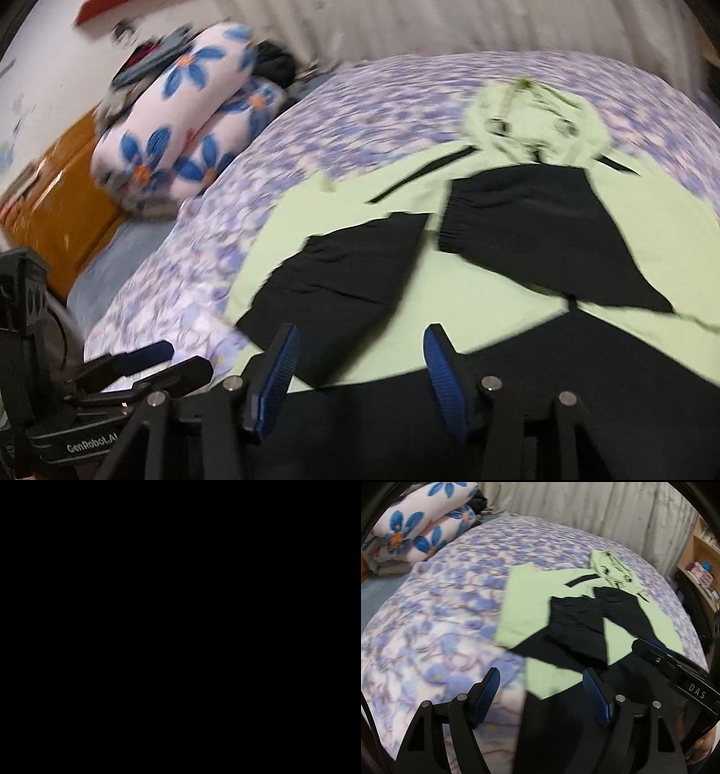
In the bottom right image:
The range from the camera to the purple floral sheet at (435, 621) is 8.1 inches.
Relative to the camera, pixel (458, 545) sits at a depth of 16.1 inches.
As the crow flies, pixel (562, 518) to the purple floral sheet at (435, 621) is 53.0 inches.
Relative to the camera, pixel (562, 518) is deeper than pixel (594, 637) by 29.1 inches.
